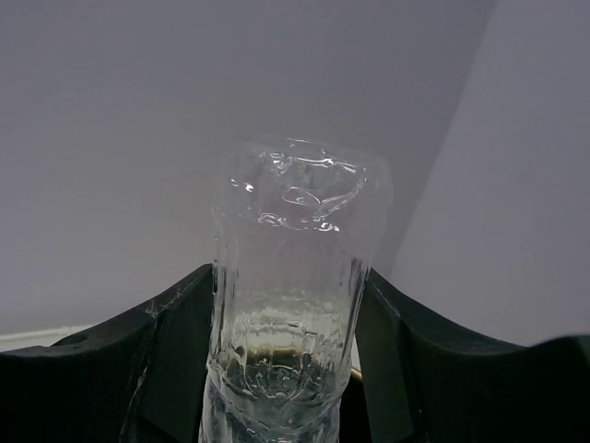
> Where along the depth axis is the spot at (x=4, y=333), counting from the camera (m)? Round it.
I'd estimate 0.56 metres.
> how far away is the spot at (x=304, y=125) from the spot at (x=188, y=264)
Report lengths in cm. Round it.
I get 28 centimetres.
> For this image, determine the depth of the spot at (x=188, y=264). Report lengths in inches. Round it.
22 inches or so.
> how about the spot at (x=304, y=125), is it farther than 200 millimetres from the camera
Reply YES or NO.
YES
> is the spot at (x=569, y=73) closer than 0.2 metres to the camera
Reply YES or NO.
NO
